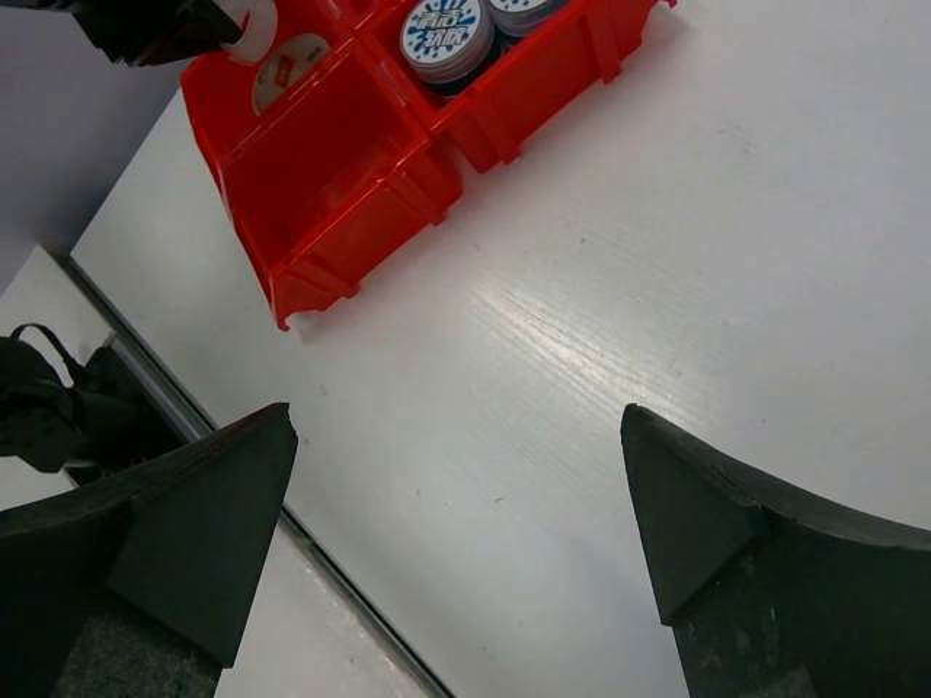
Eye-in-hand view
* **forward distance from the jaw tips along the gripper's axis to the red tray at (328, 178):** 12.8 in.
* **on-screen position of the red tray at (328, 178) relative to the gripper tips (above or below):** Above.
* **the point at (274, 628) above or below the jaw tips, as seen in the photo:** Below.
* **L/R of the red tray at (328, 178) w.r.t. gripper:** Left.
